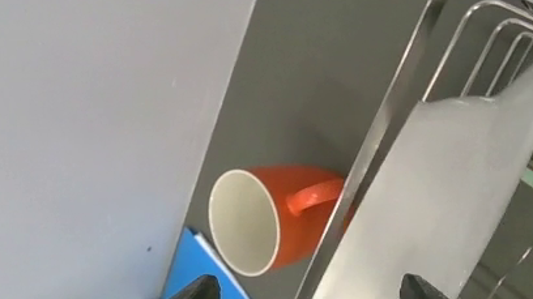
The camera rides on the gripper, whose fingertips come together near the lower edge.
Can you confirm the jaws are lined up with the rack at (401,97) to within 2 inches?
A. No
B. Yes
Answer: A
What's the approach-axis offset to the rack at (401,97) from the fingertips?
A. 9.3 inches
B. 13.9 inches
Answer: A
